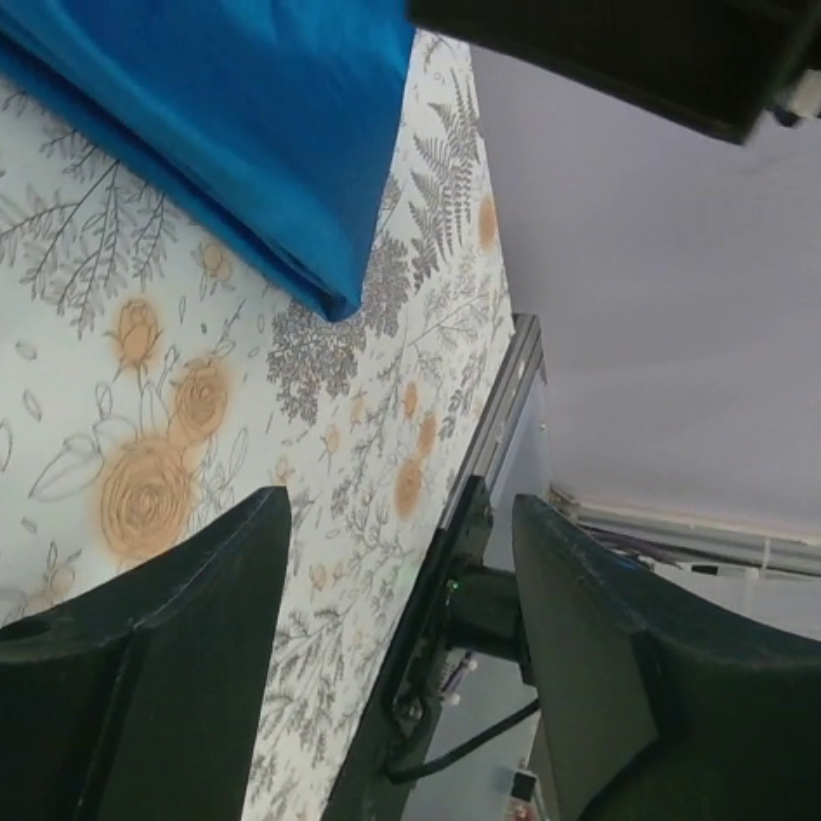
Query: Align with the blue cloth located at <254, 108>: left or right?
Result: left
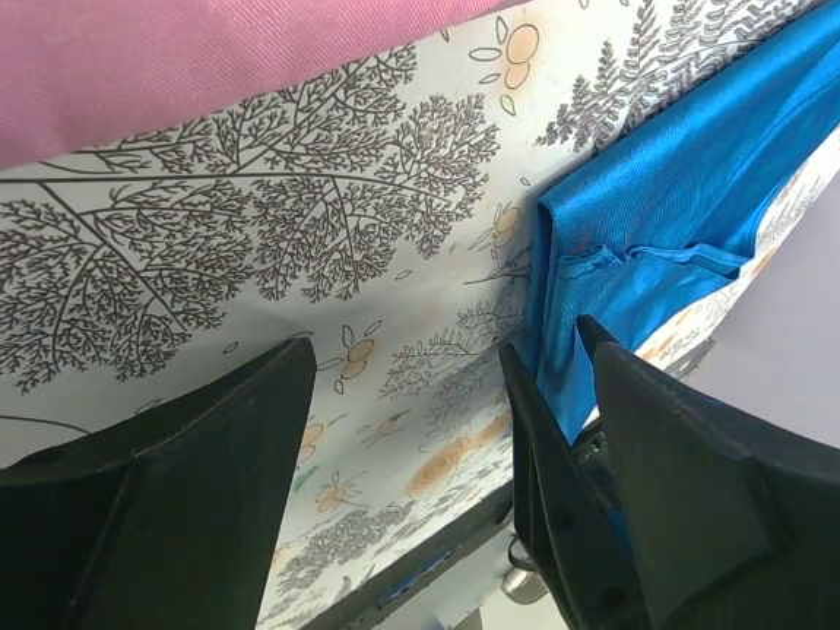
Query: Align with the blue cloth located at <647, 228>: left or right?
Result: right
